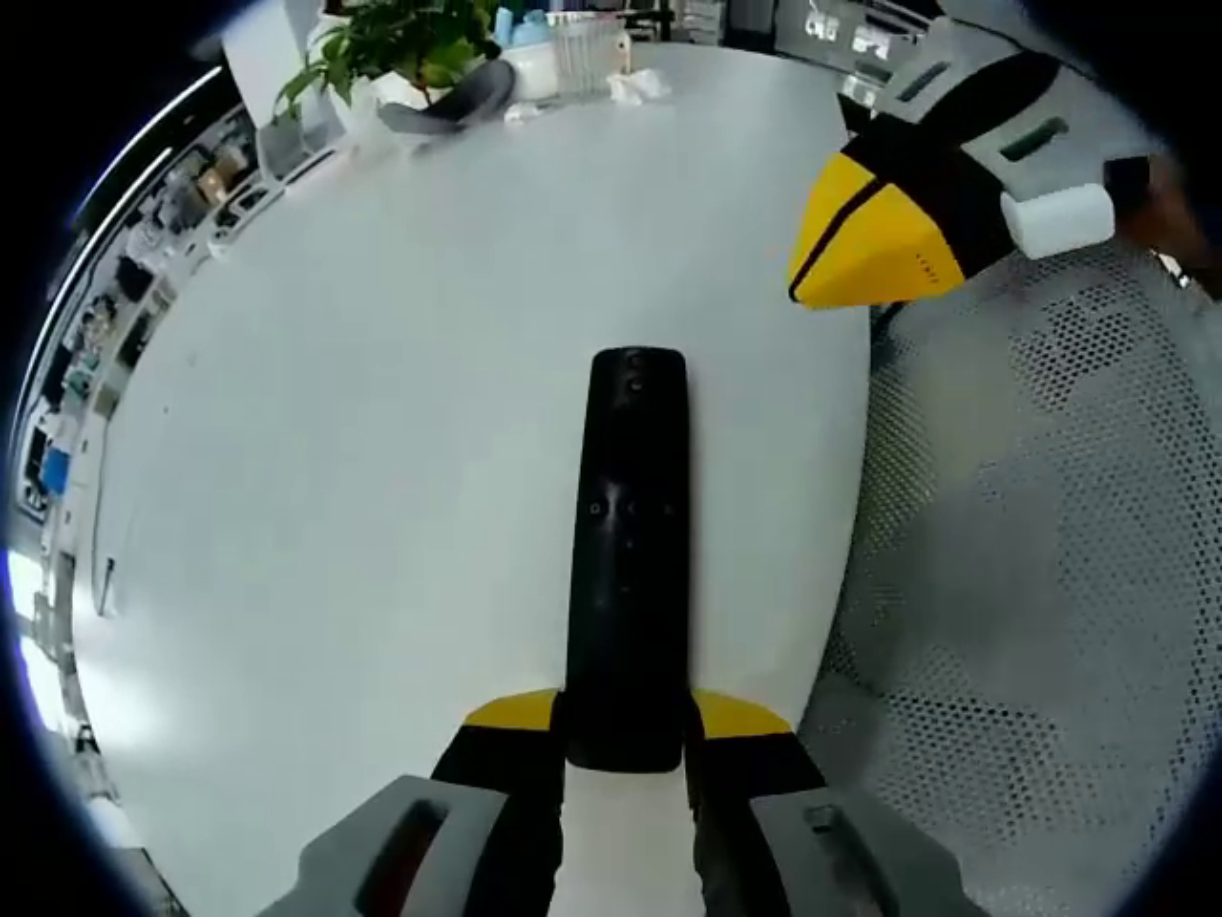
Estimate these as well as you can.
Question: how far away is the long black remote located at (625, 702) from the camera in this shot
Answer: 10.2 centimetres

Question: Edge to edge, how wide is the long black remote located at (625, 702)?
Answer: 3.5 centimetres

